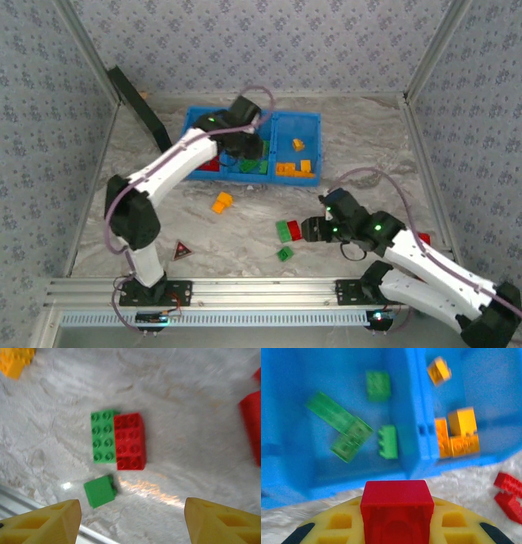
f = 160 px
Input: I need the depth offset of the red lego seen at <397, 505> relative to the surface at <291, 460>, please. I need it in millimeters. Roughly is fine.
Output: -100
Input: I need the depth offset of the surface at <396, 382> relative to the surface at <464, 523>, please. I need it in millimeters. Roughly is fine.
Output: 156
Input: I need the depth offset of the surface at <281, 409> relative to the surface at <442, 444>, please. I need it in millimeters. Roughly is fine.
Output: -113
